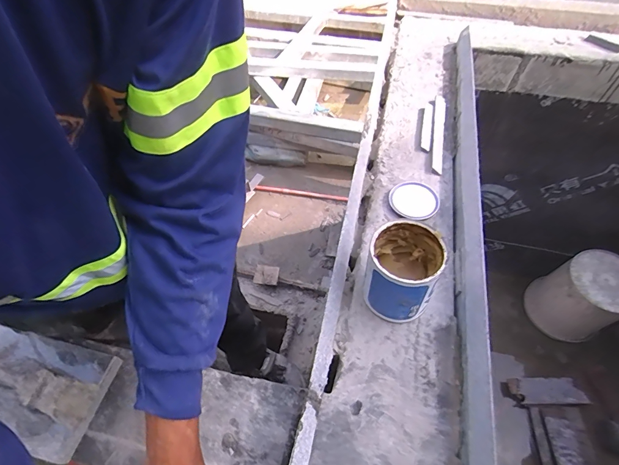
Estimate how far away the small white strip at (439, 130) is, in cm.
78.2
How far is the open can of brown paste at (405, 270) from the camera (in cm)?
51.3
